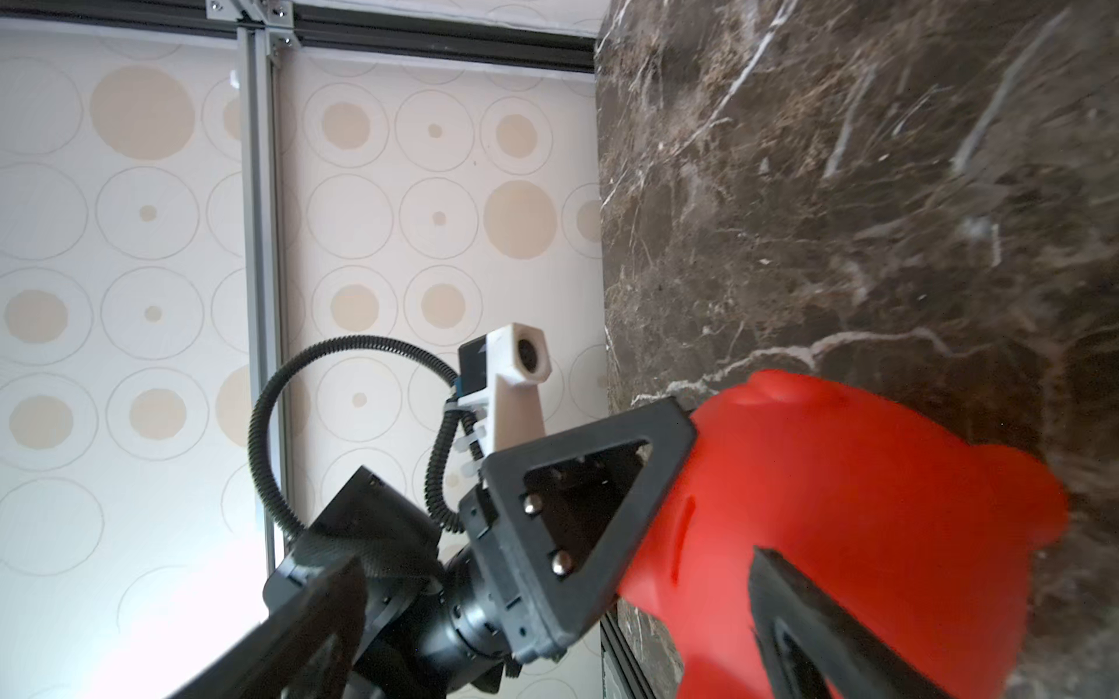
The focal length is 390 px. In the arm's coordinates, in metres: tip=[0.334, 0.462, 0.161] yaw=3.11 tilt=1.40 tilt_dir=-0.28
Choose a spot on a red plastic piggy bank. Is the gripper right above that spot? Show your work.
Red plastic piggy bank: pixel (911, 518)
Where the gripper would land: (759, 544)
Error right in the picture ≈ 0.011 m
Error up in the picture ≈ 0.010 m
Picture right, in the arm's axes = (cos(yaw), sin(yaw)) = (cos(3.11), sin(3.11)) = (-1.000, 0.032)
Picture up, in the arm's axes = (-sin(yaw), cos(yaw)) = (-0.032, -1.000)
Move = error right * picture right + error up * picture up = 0.011 * (-1.000, 0.032) + 0.010 * (-0.032, -1.000) = (-0.011, -0.010) m
Target = tip + move = (0.334, 0.462) + (-0.011, -0.010) = (0.323, 0.452) m
Length of the move = sqrt((-0.011)^2 + (-0.010)^2) = 0.015 m
Lined up (within 0.02 m)? 0.015 < 0.02, so yes
